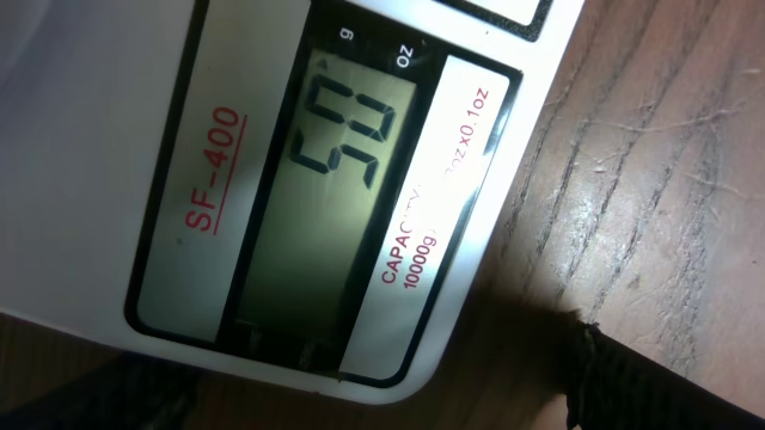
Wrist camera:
in-plane offset from the tool axis to the scale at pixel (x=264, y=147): Left: 2.1cm, then up: 5.2cm.
side shift to align with the display at pixel (x=354, y=99): Left: 0.4cm.
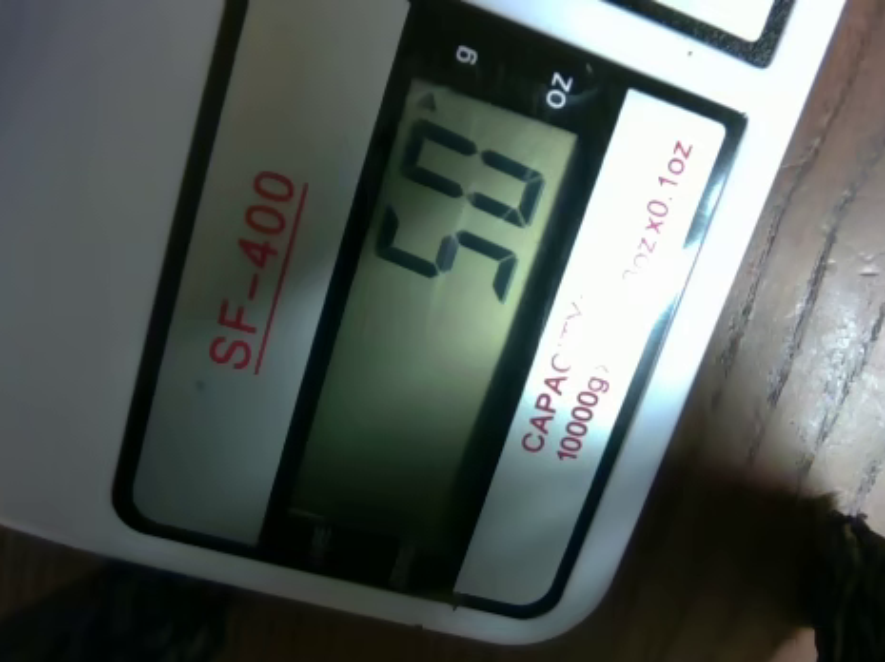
in-plane offset from the tool axis to the display at pixel (x=476, y=164): Left: 0.4cm, then up: 6.0cm.
side shift to align with the scale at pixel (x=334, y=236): Left: 2.1cm.
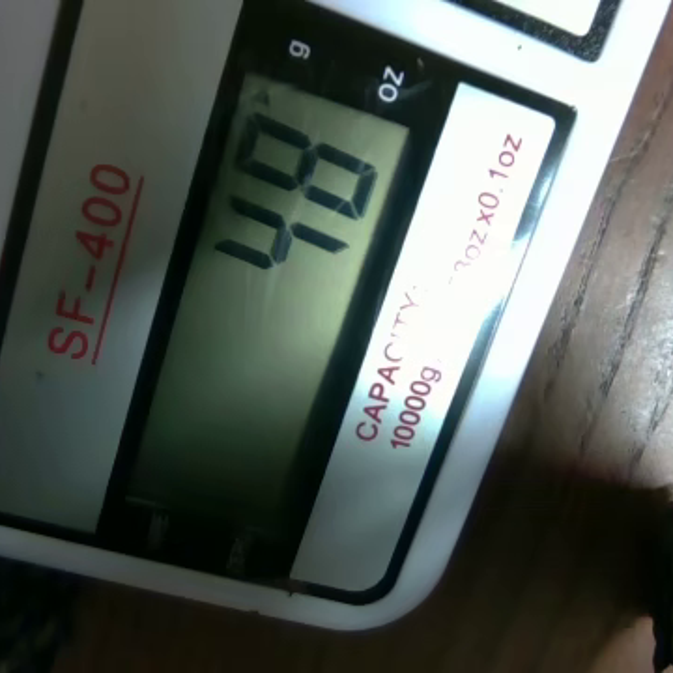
in-plane offset from the tool axis to the display at pixel (x=313, y=152): Left: 0.5cm, then up: 6.1cm.
side shift to align with the scale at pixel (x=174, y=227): Left: 2.1cm.
